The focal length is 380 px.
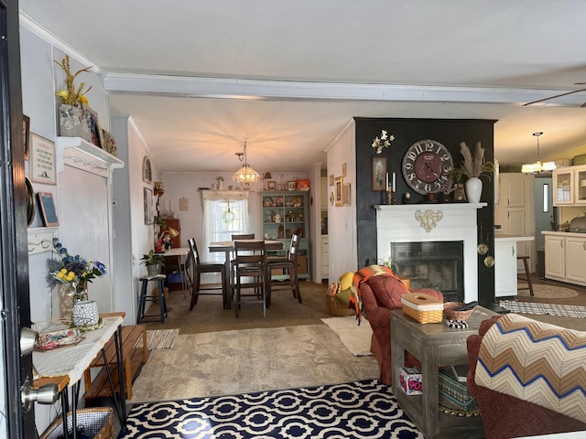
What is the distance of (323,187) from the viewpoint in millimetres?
7422

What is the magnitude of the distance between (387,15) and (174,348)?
3343 millimetres

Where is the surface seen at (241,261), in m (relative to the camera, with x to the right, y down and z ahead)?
(-0.66, 0.53, 4.82)

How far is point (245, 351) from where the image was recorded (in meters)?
3.54

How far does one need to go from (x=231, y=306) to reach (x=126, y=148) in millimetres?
2520

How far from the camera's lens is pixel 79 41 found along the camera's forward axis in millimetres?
2576

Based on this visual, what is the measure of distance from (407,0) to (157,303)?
5.08 m

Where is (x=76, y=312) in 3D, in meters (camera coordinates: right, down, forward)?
(-1.17, 0.50, 2.04)

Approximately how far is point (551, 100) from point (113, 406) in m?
5.00

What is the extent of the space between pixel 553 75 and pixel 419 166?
5.55ft

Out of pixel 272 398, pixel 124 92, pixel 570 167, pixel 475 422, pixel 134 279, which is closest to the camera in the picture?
pixel 475 422

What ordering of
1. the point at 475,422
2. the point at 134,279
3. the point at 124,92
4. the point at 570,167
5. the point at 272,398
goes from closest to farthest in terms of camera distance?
the point at 475,422 < the point at 272,398 < the point at 124,92 < the point at 134,279 < the point at 570,167

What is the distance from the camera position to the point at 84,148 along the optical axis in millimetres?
2512

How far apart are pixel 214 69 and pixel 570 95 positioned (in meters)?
3.80

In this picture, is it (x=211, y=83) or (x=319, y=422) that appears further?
(x=211, y=83)

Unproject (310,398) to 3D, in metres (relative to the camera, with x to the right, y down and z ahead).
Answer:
(0.12, 1.25, 2.63)

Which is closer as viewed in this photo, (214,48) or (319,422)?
(319,422)

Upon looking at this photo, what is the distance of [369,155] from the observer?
4.74 meters

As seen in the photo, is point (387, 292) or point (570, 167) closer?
point (387, 292)

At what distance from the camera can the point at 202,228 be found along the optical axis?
7680 millimetres

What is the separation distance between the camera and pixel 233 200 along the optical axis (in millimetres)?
7820

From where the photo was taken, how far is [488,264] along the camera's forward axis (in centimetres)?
500

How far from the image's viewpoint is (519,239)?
17.2ft
